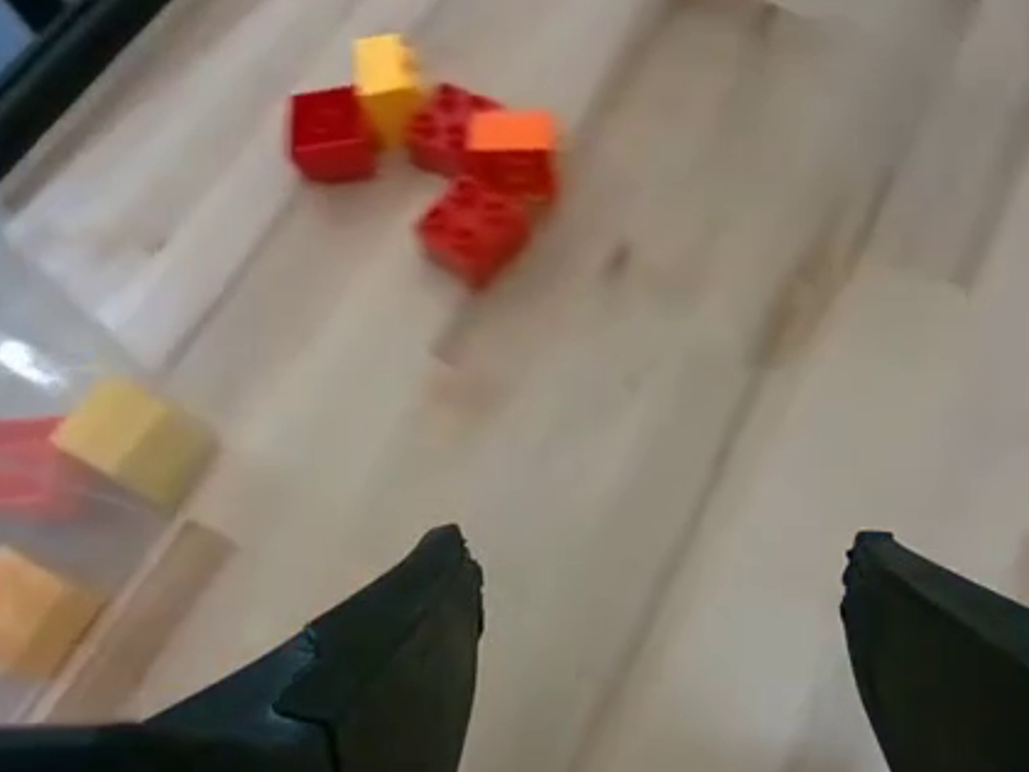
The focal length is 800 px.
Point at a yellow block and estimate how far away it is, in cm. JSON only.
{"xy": [126, 432], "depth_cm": 26.7}
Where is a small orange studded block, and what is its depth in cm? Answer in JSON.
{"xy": [15, 618], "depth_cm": 25.9}
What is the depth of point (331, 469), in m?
0.292
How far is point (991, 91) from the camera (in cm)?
33.2
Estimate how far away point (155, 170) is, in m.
0.355
